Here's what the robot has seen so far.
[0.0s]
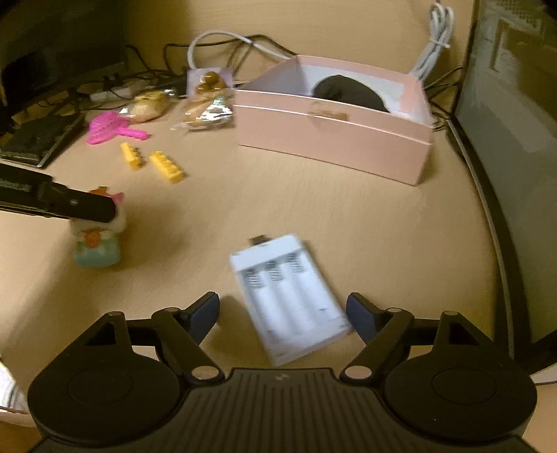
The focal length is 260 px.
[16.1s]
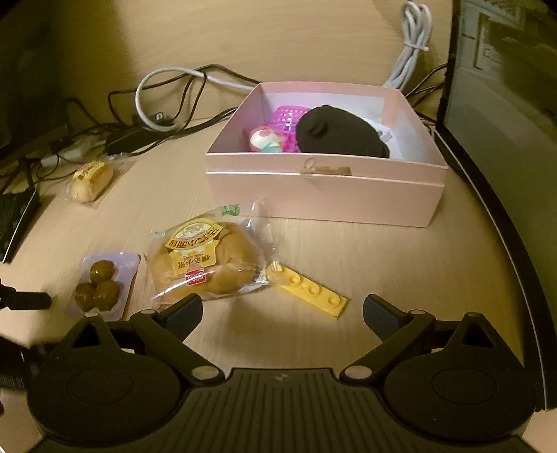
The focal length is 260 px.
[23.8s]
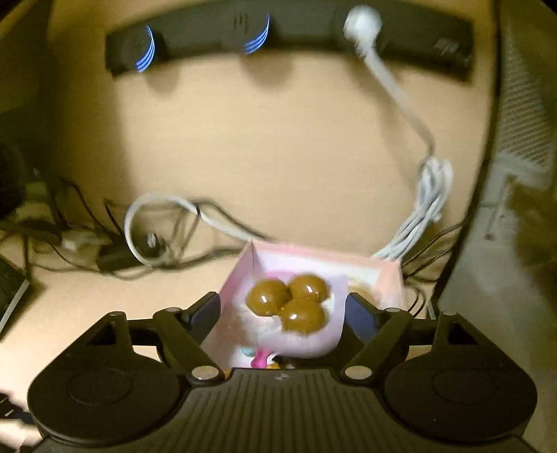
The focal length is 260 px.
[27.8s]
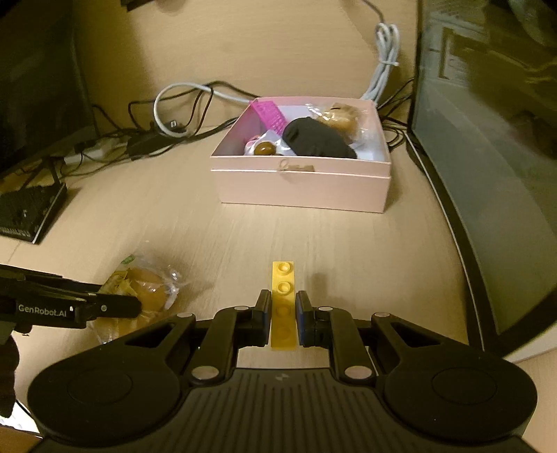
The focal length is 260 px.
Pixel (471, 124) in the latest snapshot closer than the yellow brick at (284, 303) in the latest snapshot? nope
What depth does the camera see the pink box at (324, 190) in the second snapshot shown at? 20.8 cm
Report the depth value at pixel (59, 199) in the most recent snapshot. 37.0 cm
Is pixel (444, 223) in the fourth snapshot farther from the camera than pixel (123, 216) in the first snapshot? yep
